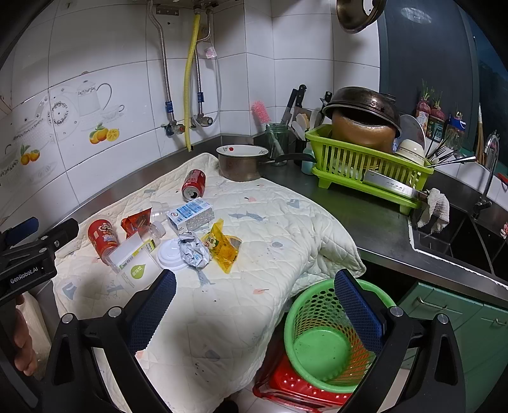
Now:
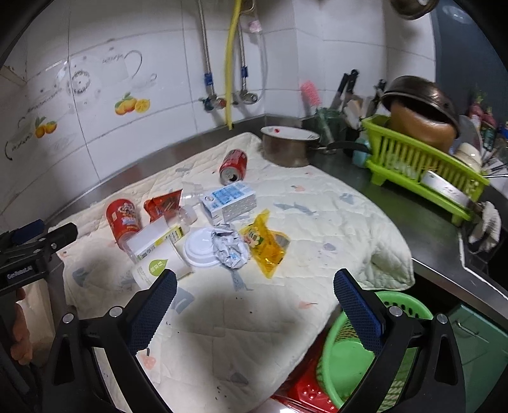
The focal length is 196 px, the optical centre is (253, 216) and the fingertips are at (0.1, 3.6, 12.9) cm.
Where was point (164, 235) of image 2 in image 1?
[139, 247]
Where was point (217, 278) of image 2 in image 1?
[186, 277]
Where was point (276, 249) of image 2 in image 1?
[231, 249]
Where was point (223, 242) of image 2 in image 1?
[187, 247]
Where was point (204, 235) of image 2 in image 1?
[172, 244]
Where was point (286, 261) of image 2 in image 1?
[240, 259]
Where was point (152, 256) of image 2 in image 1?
[132, 263]
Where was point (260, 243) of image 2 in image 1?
[217, 245]
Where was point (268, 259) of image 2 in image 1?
[225, 258]
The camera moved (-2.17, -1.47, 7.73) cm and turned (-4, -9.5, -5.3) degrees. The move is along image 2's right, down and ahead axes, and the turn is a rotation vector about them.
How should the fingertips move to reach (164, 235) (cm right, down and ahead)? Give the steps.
In image 1: (139, 247)
Lens distortion: too large to triangulate
Depth ≈ 33.8 cm
Right of the camera ≈ -16.6 cm
Down from the camera ≈ 3.6 cm
From the fingertips = (right, down, depth) − fingertips = (-16.6, 3.6, 33.8) − (0.1, 3.6, 12.9) = (-16.7, 0.0, 20.9) cm
Would the fingertips close on that exact spot? no
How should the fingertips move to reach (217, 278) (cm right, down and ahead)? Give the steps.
In image 1: (186, 277)
Lens distortion: too large to triangulate
Depth ≈ 30.0 cm
Right of the camera ≈ -5.8 cm
Down from the camera ≈ 10.0 cm
From the fingertips = (right, down, depth) − fingertips = (-5.8, 10.0, 30.0) − (0.1, 3.6, 12.9) = (-5.9, 6.4, 17.1) cm
Would the fingertips close on that exact spot? no
